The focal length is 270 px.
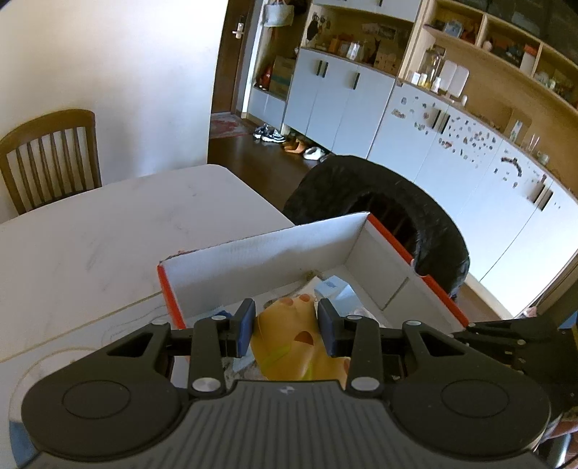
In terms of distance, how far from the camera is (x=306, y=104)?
86.52 inches

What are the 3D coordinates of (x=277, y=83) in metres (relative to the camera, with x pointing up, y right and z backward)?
(1.565, -0.092, -2.372)

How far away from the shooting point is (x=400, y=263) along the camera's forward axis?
33.4cm

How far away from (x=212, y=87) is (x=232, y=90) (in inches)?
78.57

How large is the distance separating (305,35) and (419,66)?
1066 millimetres

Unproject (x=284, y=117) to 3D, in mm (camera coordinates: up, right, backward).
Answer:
(1214, -17, -2466)

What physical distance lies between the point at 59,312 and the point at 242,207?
36.3cm

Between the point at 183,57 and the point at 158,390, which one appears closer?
the point at 158,390

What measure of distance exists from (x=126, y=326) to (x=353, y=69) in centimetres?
214.6

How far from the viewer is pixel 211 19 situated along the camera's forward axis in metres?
0.819

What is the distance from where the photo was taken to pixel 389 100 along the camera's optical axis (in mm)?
1624

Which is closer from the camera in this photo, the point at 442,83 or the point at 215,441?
the point at 215,441

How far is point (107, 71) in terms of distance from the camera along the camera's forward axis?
71.1 centimetres

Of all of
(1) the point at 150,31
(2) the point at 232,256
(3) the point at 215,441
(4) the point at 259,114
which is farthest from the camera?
(4) the point at 259,114

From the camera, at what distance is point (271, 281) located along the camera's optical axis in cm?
35.5

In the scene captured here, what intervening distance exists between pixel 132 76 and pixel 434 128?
1711 millimetres

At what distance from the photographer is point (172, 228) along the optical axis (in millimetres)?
418

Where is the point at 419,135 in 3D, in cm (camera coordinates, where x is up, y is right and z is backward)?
(71.3, 89.3, -157.0)

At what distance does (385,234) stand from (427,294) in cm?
9.8

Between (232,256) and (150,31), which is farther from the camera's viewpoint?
(150,31)

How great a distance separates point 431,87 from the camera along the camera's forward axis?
4.987ft

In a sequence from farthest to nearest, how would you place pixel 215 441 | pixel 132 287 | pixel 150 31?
pixel 150 31 > pixel 132 287 > pixel 215 441

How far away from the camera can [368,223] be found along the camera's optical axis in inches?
14.50
